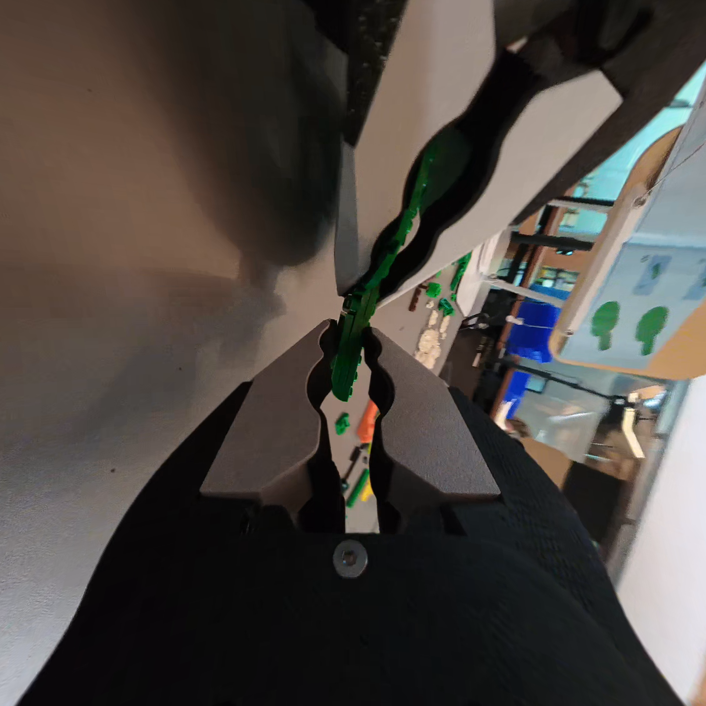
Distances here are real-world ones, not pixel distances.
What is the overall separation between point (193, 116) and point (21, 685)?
0.20 m

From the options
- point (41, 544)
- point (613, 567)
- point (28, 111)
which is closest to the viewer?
point (28, 111)

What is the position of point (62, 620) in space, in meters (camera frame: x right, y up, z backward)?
(-0.104, -0.096, -0.106)

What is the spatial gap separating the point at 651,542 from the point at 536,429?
1330 mm

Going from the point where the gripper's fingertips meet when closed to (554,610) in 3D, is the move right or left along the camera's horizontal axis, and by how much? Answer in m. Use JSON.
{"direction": "right", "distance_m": 0.030}

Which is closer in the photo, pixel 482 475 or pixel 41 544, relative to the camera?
pixel 482 475

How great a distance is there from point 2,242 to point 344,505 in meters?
0.32

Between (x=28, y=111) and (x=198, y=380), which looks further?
(x=198, y=380)

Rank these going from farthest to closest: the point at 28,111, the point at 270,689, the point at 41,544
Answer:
the point at 41,544 → the point at 28,111 → the point at 270,689

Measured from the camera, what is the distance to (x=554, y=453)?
1.48 m

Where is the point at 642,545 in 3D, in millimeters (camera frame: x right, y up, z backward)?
(2805, -1859, -2865)

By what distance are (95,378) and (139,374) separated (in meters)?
0.01

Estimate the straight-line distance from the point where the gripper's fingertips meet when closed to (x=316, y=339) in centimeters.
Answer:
3.9

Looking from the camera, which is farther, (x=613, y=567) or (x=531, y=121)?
(x=613, y=567)

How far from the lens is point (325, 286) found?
0.17m

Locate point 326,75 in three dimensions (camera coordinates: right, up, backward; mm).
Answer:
(-11, 115, -122)

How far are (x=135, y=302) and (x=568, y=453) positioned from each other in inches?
166.62

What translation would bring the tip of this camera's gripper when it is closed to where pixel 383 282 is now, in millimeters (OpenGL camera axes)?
(14, 18, 21)

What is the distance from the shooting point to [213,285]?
11.2 centimetres

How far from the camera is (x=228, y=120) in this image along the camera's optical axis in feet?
0.32

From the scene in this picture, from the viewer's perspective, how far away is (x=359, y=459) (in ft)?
1.10

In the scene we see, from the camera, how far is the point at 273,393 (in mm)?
91

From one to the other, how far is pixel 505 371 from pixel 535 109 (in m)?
1.84

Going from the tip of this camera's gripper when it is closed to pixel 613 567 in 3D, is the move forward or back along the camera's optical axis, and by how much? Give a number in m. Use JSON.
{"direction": "forward", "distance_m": 2.801}

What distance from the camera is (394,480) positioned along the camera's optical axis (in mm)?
71

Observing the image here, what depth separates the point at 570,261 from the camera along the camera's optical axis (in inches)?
98.02

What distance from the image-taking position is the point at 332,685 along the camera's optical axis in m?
0.04
